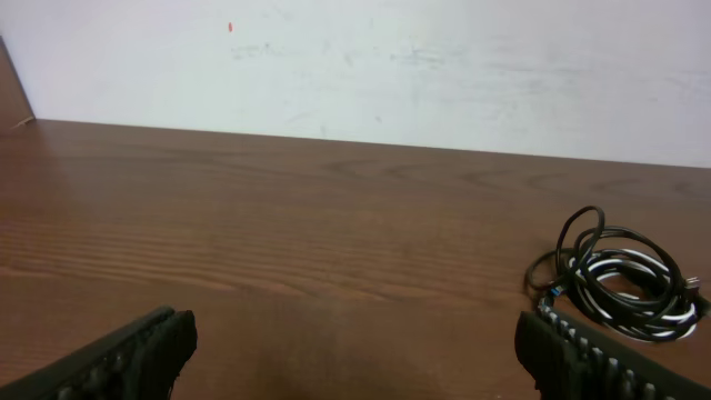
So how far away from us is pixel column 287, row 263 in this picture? 13.1 inches.
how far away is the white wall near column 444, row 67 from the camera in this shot 21.7 inches.
